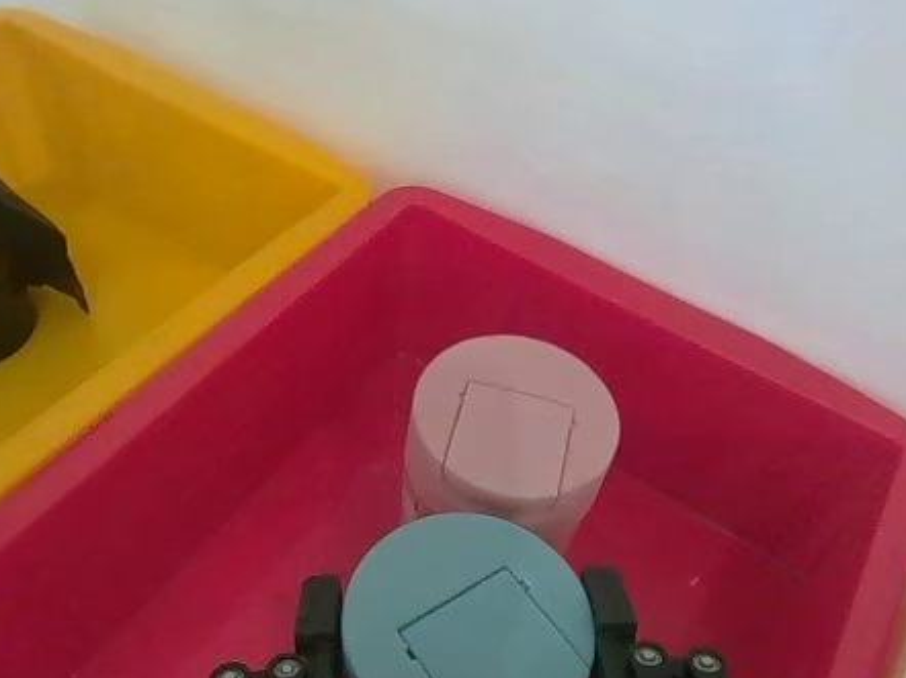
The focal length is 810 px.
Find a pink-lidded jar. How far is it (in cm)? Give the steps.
Pixel: (513, 427)
Edge pixels: (411, 409), (611, 460)
Size in pixels = sqrt((611 - 411)**2 + (460 - 409)**2) = 206 px
Real size ~ 4.7 cm
Distance from the camera = focal length * real size / size in pixels = 810 * 4.7 / 206 = 18.5 cm
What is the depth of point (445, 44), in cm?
23.8
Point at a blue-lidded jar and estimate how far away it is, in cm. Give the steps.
Pixel: (468, 627)
Edge pixels: (341, 631), (593, 631)
Size in pixels = 593 - 341 = 252 px
Real size ~ 5.1 cm
Distance from the camera = focal length * real size / size in pixels = 810 * 5.1 / 252 = 16.4 cm
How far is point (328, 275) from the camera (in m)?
0.233
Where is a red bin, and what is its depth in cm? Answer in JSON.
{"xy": [675, 363], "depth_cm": 23.7}
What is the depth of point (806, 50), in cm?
18.5
